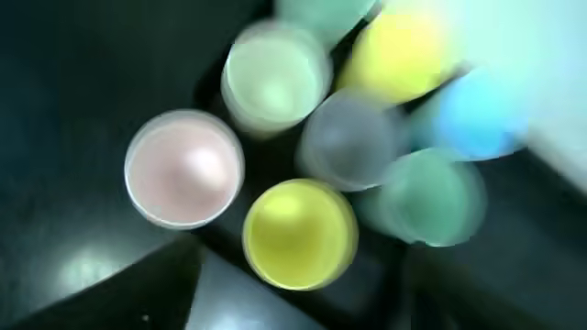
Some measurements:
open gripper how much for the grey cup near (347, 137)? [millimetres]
About 79 millimetres, judging by the image.

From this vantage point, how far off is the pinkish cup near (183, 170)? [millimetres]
It's roughly 211 millimetres from the lens.

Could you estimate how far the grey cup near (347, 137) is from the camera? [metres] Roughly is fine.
The camera is 0.24 metres from the grey cup near (347, 137).

